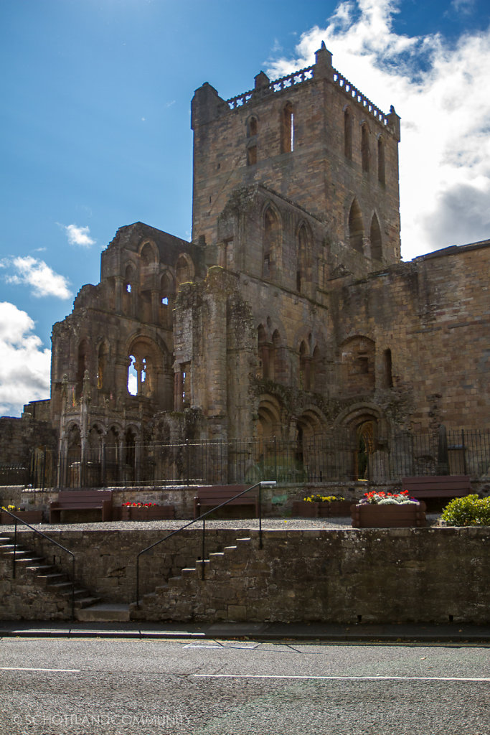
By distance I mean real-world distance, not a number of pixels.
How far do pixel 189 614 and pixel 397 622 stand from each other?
128 inches

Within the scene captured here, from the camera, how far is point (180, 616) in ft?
38.7

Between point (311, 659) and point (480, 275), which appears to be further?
point (480, 275)

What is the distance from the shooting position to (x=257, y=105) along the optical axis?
37.7 meters

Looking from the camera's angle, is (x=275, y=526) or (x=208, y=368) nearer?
(x=275, y=526)

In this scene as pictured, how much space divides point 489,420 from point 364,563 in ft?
50.1

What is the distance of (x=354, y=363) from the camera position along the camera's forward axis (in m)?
29.7

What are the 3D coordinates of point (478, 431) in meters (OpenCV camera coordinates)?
(7.82, 2.13, 24.84)

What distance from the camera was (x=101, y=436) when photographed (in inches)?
966

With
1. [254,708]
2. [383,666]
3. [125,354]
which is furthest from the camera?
[125,354]

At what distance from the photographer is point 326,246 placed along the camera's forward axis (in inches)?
1241

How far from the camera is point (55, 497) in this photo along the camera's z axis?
1898cm

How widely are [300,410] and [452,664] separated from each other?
60.1ft

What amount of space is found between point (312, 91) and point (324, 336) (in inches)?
526

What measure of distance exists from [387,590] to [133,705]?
5067 millimetres

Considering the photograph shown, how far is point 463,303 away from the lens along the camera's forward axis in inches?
1038

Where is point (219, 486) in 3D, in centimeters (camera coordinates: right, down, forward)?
(-59, 269, 1680)

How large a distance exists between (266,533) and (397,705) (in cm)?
503

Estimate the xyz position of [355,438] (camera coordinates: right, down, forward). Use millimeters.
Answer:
(4263, 2755, 28578)

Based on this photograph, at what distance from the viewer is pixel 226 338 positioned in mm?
24453

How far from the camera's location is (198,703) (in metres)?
7.16

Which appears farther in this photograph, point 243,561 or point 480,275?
point 480,275

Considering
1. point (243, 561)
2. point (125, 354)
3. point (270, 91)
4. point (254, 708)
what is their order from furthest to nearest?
1. point (270, 91)
2. point (125, 354)
3. point (243, 561)
4. point (254, 708)
